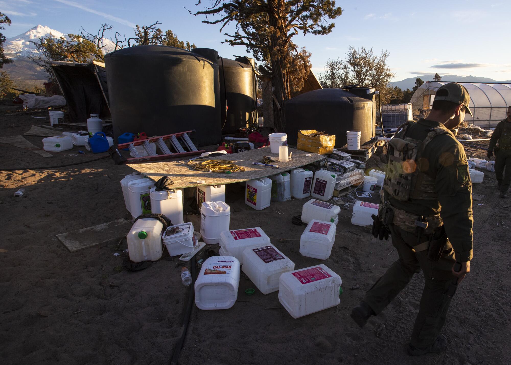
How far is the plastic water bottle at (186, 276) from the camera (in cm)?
339.8
